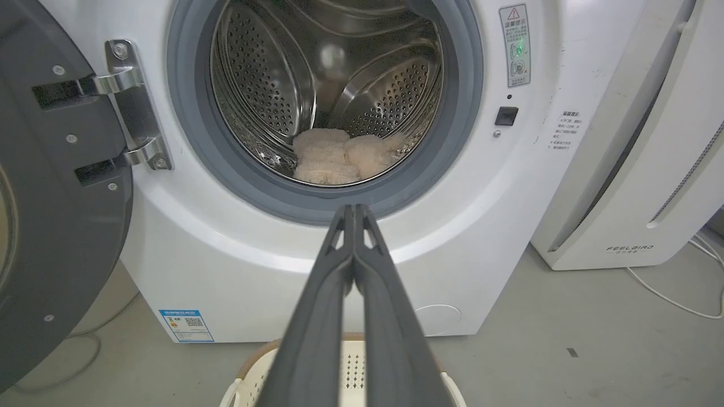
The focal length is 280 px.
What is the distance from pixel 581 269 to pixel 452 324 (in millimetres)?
491

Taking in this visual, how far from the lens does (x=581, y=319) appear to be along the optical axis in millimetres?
652

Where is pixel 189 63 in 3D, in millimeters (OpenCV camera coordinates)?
(-172, -135, 275)

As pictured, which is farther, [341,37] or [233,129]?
[341,37]

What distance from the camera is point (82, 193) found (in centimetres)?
25.7

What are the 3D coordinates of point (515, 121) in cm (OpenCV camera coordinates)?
(18.9, -9.1, 33.1)

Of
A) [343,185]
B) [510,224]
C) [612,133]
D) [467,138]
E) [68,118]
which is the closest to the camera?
[68,118]

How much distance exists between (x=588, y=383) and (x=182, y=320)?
0.795 metres

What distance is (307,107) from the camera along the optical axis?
0.614 metres

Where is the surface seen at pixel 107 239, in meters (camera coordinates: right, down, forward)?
(-0.271, 0.047, 0.290)

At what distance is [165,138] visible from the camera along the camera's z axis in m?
0.318

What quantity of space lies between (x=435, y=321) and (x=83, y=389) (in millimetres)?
671

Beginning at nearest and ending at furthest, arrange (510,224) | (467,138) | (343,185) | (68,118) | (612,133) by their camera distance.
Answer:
1. (68,118)
2. (467,138)
3. (510,224)
4. (343,185)
5. (612,133)

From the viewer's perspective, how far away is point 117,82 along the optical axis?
0.255 m

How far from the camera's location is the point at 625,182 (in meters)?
0.573

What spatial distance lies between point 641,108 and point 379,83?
0.527m

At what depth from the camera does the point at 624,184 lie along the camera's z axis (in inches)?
22.62

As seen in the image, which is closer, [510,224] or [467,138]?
[467,138]

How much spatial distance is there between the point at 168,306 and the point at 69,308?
189mm

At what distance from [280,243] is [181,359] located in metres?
0.361

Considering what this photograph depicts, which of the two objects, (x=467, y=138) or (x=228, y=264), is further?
(x=228, y=264)

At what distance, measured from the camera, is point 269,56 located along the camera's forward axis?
517mm

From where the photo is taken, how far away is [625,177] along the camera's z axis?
565 millimetres
